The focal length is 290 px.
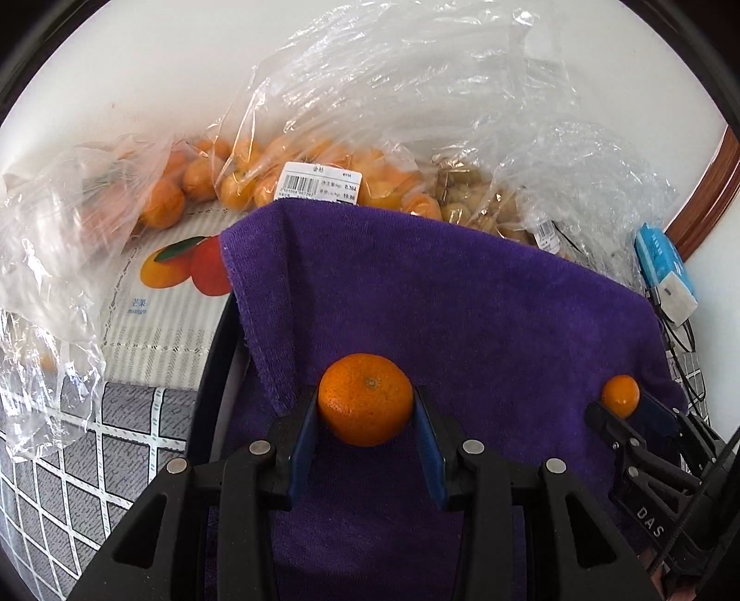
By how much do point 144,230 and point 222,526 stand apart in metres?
0.220

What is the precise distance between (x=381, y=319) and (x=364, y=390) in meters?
0.061

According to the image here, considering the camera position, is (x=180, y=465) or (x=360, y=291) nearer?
(x=180, y=465)

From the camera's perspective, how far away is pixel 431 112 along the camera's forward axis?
0.572 feet

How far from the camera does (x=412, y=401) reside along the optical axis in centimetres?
10.8

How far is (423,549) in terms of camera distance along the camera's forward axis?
9.8 centimetres

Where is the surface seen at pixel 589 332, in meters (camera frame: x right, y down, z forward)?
(0.177, 0.009, 0.173)

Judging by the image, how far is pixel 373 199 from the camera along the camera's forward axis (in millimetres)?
167

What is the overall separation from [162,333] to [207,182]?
0.407 ft

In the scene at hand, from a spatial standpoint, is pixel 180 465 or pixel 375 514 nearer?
pixel 180 465

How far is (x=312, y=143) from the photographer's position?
0.169m

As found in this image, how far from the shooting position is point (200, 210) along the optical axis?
0.191 m

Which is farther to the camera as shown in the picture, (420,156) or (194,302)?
(420,156)

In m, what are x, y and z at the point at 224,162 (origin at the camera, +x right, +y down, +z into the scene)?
(-0.109, -0.122, 0.174)

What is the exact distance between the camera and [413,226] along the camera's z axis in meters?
0.151

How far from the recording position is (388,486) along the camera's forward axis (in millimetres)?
113

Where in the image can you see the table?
(69,499)

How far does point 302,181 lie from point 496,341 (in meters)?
0.159

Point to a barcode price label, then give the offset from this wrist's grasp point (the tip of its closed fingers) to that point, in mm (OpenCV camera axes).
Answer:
(318, 183), offset (-30, -123, 35)

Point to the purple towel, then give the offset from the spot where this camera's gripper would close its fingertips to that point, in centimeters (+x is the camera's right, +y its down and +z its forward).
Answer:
(416, 287), offset (3.0, -5.4, 3.5)
